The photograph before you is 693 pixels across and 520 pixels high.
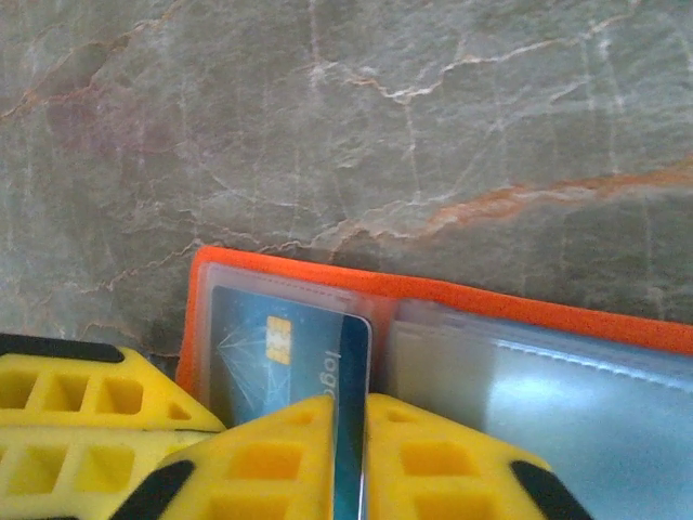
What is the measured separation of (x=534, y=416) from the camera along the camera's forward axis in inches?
2.96

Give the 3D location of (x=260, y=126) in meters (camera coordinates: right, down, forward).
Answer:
(-0.025, -0.036, 0.117)

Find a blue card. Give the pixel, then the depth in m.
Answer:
[272,337], 0.106 m

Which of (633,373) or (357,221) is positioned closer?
(633,373)

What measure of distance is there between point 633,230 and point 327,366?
0.218ft

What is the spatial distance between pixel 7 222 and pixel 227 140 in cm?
14.3

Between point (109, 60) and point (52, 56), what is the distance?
0.041m

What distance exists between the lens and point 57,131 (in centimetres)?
17.1

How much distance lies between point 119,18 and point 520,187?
150mm

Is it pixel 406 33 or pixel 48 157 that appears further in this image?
pixel 48 157

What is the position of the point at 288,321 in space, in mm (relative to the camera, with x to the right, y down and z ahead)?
(-15, 16, 103)

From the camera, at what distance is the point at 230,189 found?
123 mm

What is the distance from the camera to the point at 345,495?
3.66 inches

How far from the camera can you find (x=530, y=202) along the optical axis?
0.273 ft

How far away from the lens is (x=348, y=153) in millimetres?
104

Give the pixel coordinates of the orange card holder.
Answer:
(455, 290)

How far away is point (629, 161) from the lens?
7.5 cm

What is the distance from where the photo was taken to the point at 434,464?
72mm

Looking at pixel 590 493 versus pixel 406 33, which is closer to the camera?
pixel 590 493
